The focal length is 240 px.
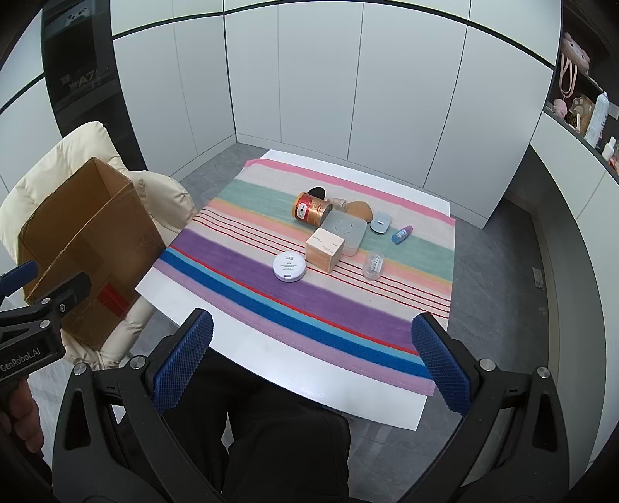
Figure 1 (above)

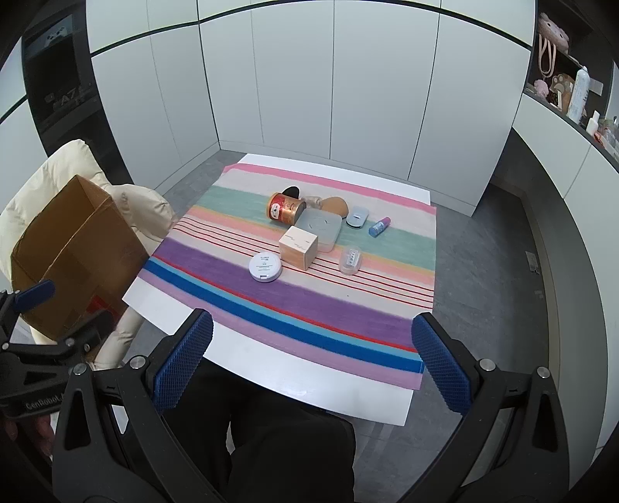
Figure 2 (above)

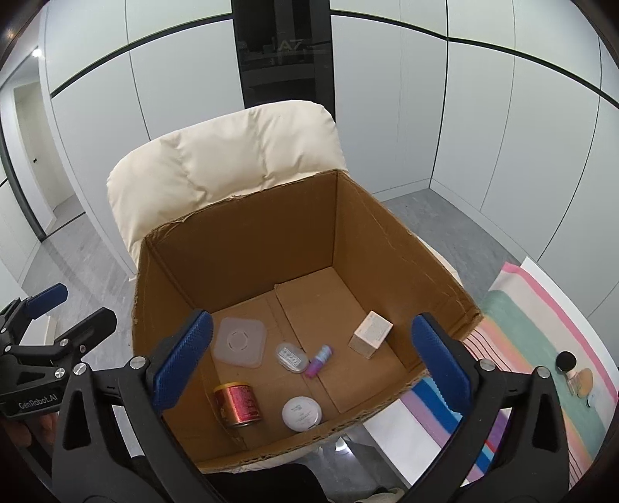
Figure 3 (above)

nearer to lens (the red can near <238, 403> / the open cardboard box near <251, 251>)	the red can
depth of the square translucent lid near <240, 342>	34.4 cm
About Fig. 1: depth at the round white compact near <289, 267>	39.6 cm
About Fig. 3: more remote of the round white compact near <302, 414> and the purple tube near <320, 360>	the purple tube
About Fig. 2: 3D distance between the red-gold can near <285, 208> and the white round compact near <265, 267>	12.0 cm
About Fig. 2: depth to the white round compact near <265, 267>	39.6 cm
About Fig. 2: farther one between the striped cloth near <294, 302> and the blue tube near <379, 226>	the blue tube
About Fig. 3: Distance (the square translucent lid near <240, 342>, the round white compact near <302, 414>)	14.9 cm
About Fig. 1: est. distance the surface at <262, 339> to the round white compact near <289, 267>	12.8 cm
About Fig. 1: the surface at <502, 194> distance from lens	93.3 cm
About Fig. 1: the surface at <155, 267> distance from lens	40.1 cm
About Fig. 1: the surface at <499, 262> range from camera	98.7 cm
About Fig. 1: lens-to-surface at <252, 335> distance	33.6 cm
